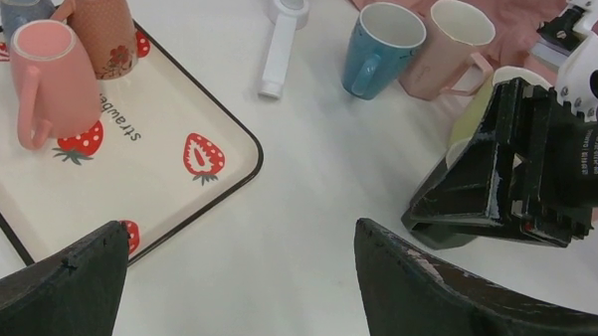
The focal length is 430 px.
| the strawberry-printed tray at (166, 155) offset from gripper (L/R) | left 8 cm |
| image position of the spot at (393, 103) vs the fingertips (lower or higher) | higher |
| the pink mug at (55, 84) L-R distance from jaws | left 18 cm |
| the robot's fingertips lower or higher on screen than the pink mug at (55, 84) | lower |
